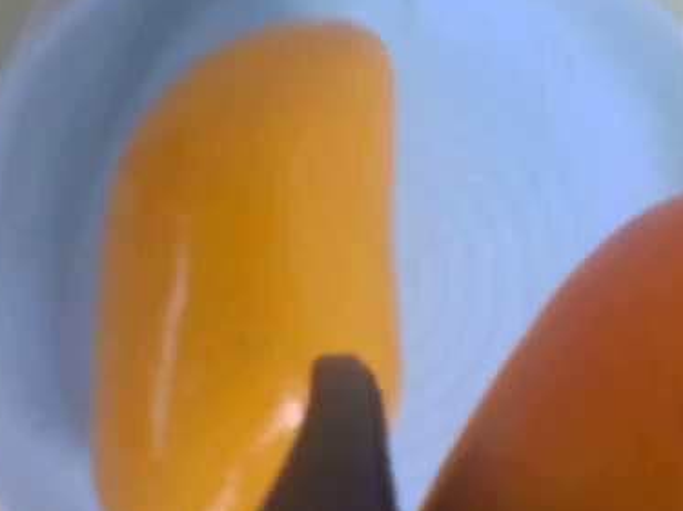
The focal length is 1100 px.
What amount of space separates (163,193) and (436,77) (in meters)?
0.09

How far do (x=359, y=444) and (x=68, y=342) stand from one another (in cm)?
17.9

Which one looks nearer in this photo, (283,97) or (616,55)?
(283,97)

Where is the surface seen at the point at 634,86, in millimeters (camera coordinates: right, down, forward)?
(71, -41, 276)

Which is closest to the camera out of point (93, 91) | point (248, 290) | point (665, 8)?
point (248, 290)

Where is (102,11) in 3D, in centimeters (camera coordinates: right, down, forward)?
(-5.6, -5.8, 25.8)

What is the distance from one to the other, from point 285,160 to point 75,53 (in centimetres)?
7.3

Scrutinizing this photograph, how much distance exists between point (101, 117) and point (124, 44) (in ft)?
0.06

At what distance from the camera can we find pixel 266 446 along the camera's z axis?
207mm

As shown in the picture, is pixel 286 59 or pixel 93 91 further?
pixel 93 91

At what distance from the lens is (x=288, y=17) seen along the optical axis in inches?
10.63

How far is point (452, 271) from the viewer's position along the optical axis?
0.28 metres

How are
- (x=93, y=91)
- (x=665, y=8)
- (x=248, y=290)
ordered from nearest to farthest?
(x=248, y=290) < (x=93, y=91) < (x=665, y=8)

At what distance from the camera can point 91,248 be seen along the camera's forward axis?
26.4 centimetres

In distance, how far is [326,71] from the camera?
22.9cm

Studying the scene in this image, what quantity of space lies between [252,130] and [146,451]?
0.07 metres

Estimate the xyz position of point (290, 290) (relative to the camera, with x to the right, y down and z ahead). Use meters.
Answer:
(-0.010, 0.007, 0.211)

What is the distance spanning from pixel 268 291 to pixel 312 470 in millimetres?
116

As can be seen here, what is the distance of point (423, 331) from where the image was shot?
0.927 feet

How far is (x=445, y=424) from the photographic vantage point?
28.3 centimetres

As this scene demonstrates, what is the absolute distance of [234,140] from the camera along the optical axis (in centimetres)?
21.6

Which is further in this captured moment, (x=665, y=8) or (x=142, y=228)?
(x=665, y=8)

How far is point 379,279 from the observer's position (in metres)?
0.23
